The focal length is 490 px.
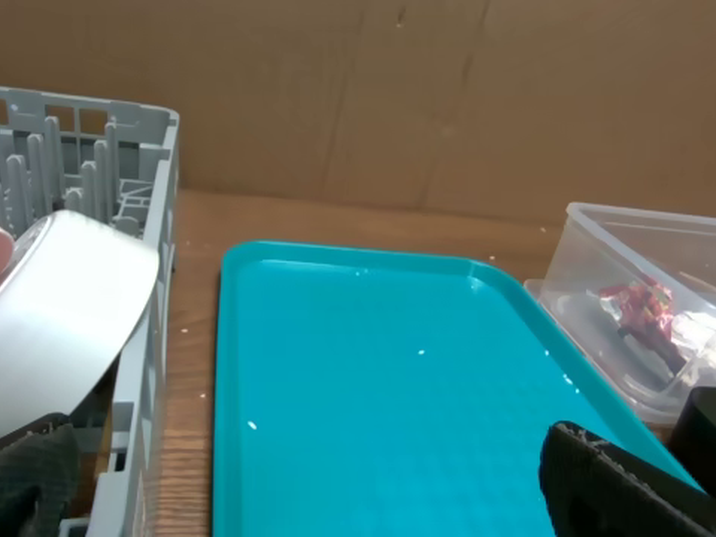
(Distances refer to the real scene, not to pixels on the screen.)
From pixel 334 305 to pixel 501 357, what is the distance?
14.7 centimetres

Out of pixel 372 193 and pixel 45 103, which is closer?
pixel 45 103

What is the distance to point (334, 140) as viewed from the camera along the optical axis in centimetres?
59.2

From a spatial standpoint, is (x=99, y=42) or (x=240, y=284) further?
(x=99, y=42)

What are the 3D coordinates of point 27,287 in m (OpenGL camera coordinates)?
(-0.127, -0.007, -0.174)

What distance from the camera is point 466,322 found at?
1.482 feet

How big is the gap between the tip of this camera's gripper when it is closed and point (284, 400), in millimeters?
233

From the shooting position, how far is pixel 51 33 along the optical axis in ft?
1.508

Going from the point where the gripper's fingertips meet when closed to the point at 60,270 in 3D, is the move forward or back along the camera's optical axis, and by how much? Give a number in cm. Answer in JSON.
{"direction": "forward", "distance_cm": 8.9}

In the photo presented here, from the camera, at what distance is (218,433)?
0.271m

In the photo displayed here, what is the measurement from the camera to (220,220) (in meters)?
0.525

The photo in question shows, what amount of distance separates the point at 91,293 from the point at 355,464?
0.597ft

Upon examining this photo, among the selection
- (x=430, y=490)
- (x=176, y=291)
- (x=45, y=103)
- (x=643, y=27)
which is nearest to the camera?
(x=430, y=490)

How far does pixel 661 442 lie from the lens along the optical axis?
0.382 metres

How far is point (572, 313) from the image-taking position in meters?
0.475

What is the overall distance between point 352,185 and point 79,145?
321mm

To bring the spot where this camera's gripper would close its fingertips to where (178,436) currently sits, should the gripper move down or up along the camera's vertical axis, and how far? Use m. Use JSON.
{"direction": "down", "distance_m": 0.066}

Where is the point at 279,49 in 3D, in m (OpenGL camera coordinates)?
(-0.086, 0.237, -0.520)

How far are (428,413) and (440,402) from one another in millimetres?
18

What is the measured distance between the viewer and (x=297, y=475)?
0.273m

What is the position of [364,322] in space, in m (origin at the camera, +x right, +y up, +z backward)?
(0.005, -0.046, -0.415)

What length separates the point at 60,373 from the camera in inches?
6.91

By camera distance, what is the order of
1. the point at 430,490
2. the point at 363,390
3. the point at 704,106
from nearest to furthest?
1. the point at 430,490
2. the point at 363,390
3. the point at 704,106

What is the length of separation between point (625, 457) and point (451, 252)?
507 millimetres

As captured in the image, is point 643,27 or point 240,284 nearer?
point 240,284

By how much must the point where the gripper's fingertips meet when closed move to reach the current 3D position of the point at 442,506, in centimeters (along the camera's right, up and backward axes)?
(5.8, -10.2, -18.6)

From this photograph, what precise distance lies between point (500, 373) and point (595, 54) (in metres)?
0.441
